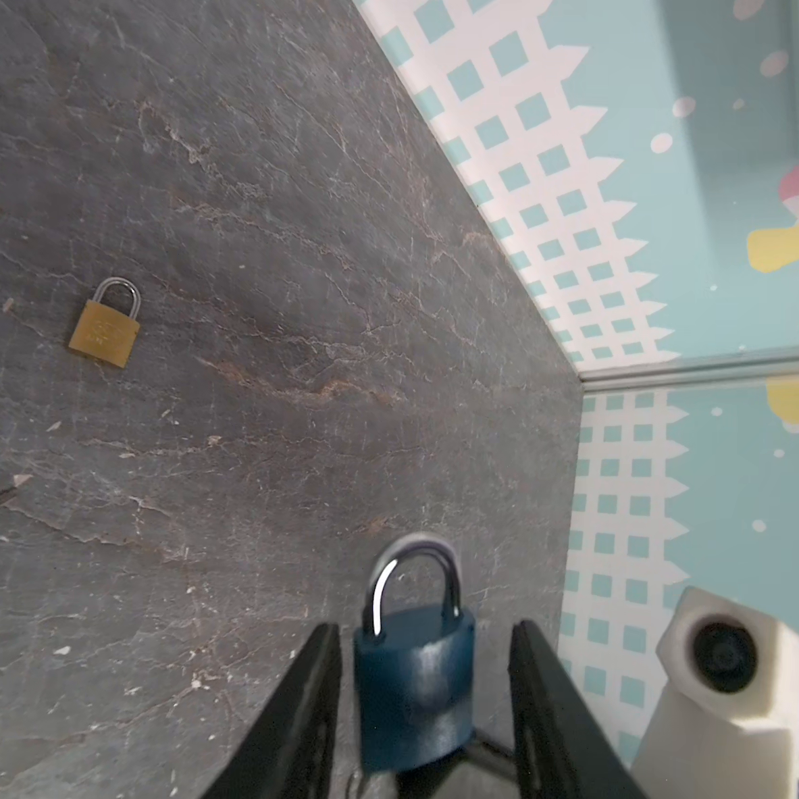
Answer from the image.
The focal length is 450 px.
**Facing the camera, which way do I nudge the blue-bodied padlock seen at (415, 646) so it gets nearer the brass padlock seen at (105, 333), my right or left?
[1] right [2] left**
[1]

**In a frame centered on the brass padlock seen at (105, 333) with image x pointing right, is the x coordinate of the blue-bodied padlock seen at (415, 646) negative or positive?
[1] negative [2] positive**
[2]

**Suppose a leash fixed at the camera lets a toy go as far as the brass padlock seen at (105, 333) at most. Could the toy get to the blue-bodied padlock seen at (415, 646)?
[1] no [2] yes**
[2]

